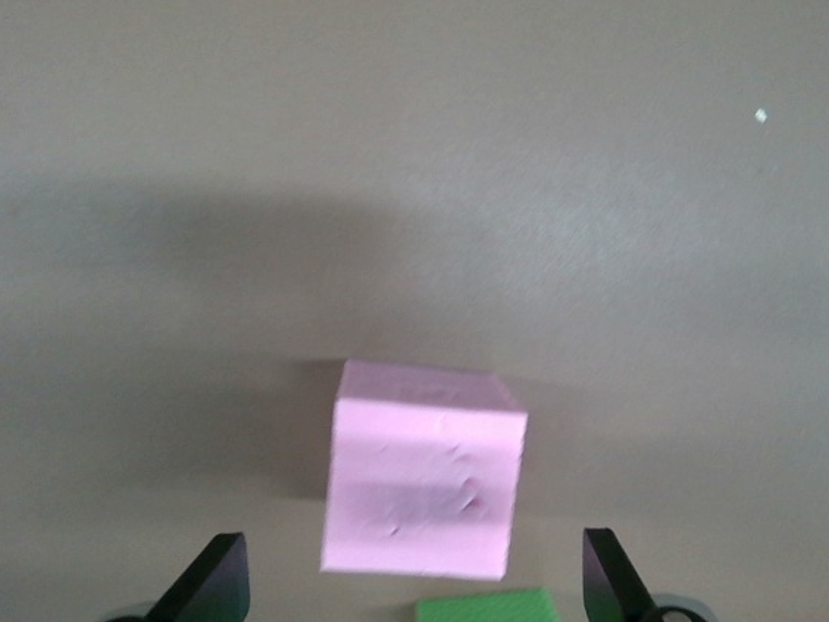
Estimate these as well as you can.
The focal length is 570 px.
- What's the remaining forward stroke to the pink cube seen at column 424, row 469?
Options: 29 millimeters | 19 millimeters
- 29 millimeters
